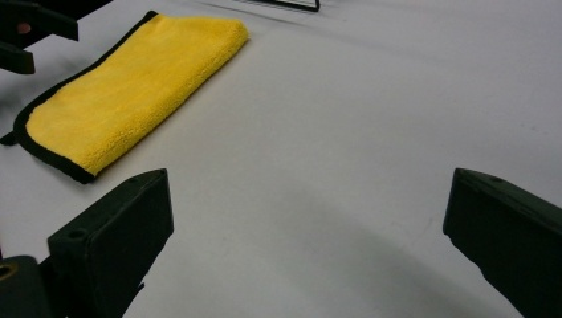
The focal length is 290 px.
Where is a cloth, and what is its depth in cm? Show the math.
Position in the image: (131, 93)
Edges: (39, 159), (215, 17)
Size in the image = √((215 − 39)² + (159 − 17)²) = 226 px
Actual size ≈ 20.1 cm
Depth = focal length × actual size / size in the image = 290 × 20.1 / 226 = 25.8 cm
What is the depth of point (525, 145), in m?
0.15
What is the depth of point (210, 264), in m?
0.15
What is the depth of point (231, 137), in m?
0.21
